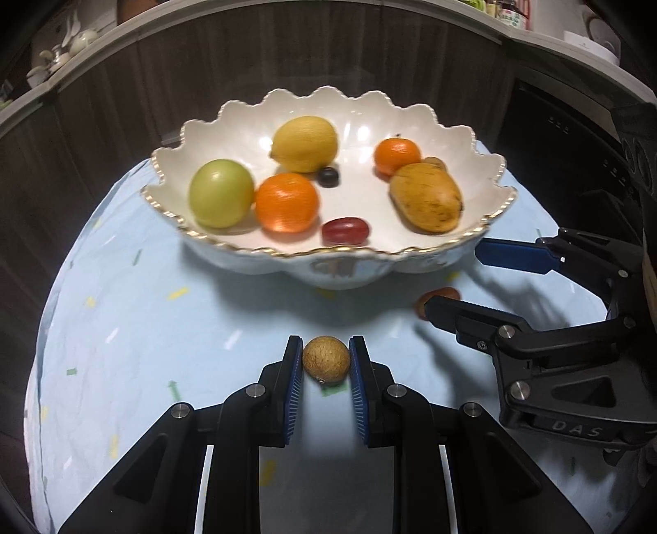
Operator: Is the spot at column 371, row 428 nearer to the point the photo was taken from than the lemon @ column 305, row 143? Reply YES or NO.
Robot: YES
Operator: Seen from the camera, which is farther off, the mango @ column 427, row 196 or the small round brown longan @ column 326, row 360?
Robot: mango
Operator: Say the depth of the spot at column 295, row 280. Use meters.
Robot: 0.160
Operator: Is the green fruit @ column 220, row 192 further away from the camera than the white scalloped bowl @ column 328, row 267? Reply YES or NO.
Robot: YES
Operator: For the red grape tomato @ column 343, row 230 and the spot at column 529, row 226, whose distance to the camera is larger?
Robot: spot at column 529, row 226
